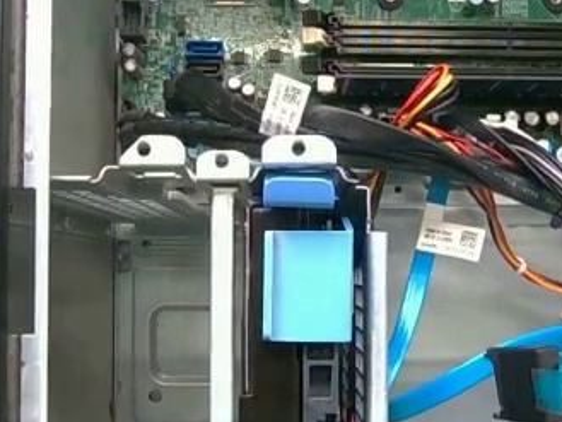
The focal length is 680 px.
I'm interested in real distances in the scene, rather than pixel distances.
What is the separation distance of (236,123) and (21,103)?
0.330ft

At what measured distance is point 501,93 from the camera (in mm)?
287

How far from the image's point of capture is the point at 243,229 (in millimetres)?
167

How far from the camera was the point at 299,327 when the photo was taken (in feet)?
0.52

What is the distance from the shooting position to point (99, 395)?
0.27 metres

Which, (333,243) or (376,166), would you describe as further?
(376,166)

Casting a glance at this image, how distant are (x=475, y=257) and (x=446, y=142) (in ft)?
0.15

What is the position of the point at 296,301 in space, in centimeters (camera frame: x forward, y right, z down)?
(15.8, 0.4, 2.1)

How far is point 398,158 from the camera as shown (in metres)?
0.23

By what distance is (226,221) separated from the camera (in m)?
0.16

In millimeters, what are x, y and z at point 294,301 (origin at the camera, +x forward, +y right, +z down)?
(158, 3, 21)

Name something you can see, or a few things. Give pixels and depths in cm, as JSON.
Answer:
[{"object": "disk", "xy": [308, 282], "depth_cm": 15.9}]

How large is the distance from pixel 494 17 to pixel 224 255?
0.672ft

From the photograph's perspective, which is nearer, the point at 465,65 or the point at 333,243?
the point at 333,243

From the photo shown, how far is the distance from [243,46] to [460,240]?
0.422 feet

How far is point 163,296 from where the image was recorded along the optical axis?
31.1 cm

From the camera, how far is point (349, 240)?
16.0 cm

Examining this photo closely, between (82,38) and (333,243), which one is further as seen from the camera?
(82,38)
